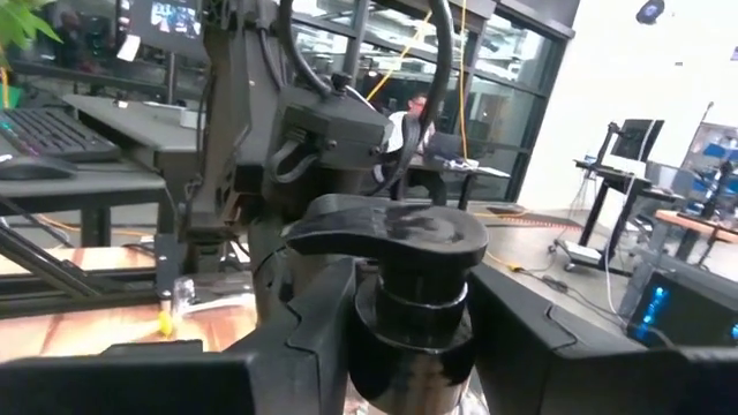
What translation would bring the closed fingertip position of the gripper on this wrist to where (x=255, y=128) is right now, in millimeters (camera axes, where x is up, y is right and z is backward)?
(80, -105, -182)

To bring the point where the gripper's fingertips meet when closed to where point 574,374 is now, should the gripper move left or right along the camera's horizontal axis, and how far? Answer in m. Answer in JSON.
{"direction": "right", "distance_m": 0.018}

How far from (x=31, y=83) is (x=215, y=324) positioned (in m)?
3.56

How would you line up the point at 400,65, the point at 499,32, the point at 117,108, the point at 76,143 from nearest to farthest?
the point at 76,143 < the point at 117,108 < the point at 400,65 < the point at 499,32

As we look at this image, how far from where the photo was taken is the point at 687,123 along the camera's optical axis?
4029 millimetres

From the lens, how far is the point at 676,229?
278.8 centimetres

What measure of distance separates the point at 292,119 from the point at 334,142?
2.5cm

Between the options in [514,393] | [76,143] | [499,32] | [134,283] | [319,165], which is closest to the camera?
[514,393]

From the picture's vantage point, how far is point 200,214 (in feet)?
1.63

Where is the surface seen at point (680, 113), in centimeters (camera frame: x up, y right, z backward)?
(103.6, 337.6, -409.4)

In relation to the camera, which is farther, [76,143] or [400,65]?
[400,65]

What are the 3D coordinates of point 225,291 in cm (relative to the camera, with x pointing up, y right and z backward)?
(-12.2, -21.8, -53.9)

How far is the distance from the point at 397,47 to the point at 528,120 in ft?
7.47

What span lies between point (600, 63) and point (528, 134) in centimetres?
117.2

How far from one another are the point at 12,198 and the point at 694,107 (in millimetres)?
5403

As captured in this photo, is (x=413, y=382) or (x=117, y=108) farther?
(x=117, y=108)

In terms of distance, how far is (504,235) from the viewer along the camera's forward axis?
409.3cm

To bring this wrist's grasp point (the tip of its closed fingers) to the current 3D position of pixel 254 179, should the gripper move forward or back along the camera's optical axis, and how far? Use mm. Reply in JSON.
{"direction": "forward", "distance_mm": 140}

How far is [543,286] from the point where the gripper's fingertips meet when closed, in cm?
324.4

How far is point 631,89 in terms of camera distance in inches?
174.70

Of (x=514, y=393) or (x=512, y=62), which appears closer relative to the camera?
(x=514, y=393)

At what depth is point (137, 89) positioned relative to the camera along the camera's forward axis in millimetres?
3163

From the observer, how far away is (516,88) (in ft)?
15.86

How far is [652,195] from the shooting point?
2971 mm

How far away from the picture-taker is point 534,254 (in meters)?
3.70

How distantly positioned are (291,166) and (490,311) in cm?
14.7

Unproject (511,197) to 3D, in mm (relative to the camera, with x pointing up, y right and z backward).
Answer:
(135, 1956, -5401)
